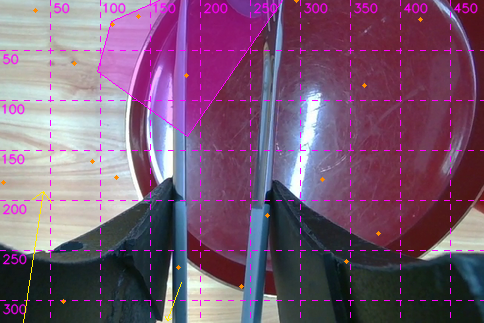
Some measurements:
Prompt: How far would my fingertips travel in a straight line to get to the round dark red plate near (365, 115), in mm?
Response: 174 mm

